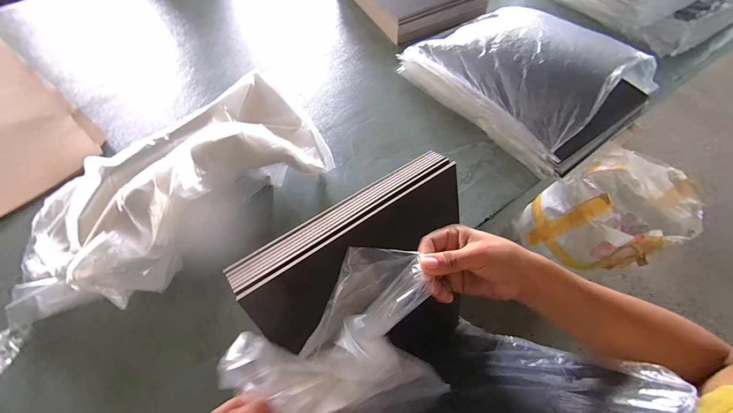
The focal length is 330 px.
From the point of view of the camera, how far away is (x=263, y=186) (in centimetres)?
53.7

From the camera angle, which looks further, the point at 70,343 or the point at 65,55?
the point at 65,55

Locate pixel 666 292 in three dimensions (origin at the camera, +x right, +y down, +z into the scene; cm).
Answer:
(157.2, 44.8, 171.6)

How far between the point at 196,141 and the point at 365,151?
0.273m

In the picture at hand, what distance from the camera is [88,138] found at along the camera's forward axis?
2.070ft

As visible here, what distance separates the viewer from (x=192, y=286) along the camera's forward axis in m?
0.470

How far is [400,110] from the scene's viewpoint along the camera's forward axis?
0.643 metres

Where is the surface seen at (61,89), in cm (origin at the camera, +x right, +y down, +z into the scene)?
(-66.3, -25.4, 71.1)

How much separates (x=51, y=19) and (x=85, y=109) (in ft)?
1.896

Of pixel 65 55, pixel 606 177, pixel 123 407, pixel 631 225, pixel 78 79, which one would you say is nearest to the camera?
pixel 123 407

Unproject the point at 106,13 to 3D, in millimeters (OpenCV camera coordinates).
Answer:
(-818, -605, 1027)

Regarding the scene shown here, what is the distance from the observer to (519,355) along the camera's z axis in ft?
1.304

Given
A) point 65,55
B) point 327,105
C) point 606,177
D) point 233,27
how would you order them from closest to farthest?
point 327,105
point 65,55
point 606,177
point 233,27

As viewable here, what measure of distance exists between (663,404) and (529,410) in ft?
0.348

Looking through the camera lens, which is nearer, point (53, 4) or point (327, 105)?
point (327, 105)

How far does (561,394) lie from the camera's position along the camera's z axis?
0.306 m

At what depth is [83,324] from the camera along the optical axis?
1.448 feet

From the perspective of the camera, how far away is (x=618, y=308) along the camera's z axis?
0.310m

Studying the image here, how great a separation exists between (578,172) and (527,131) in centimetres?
59.3

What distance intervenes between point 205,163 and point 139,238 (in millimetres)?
122

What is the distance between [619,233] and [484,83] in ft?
2.119

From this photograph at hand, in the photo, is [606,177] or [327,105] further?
[606,177]

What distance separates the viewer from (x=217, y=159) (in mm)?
446
